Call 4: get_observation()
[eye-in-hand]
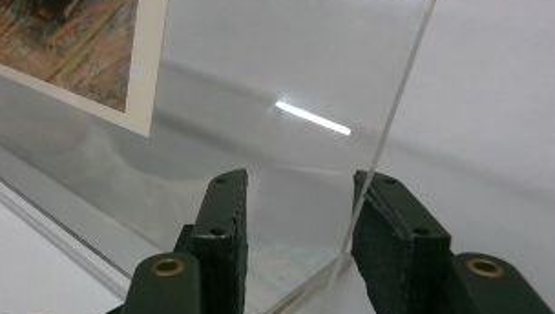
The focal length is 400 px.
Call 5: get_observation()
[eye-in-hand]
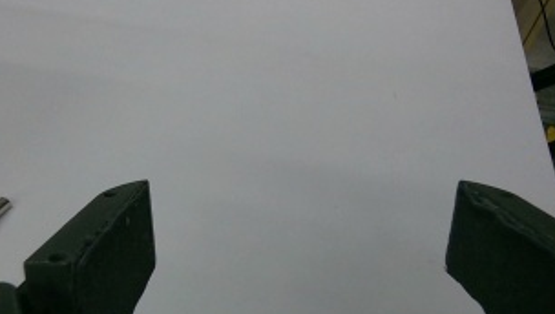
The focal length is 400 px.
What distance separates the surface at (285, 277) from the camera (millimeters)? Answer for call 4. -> 166 millimeters.
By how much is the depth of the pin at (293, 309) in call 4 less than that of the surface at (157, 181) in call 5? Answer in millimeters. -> 35 millimeters.
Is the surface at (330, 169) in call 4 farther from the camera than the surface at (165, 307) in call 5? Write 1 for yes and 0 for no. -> 1
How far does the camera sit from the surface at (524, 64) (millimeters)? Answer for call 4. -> 226 millimeters.
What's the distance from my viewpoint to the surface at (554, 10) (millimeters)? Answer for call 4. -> 253 millimeters.
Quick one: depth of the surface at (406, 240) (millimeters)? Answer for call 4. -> 75 millimeters.
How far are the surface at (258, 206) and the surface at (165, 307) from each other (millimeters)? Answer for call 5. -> 58 millimeters.
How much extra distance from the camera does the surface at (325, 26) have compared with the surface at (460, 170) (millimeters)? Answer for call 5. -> 94 millimeters.
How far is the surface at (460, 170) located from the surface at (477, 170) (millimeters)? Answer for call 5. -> 8 millimeters.
